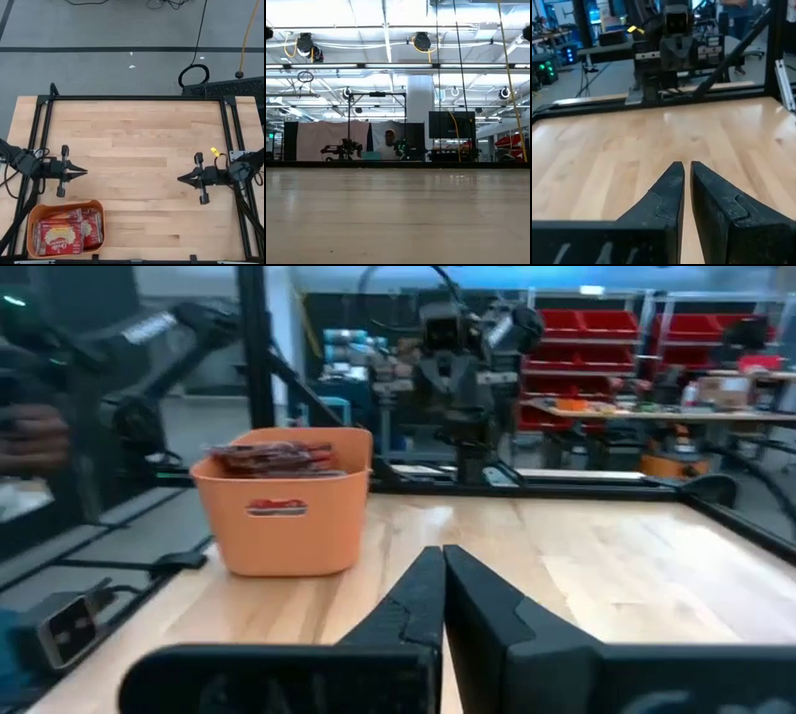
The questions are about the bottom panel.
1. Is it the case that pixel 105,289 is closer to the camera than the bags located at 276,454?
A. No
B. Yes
A
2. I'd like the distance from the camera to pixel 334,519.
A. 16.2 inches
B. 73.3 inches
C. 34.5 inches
A
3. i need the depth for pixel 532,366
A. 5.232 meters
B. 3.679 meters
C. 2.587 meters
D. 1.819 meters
B
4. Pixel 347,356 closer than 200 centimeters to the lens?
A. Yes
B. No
B
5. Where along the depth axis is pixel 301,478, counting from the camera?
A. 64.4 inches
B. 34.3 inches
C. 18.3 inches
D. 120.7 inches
C
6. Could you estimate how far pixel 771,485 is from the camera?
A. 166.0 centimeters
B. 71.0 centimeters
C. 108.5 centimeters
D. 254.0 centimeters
D
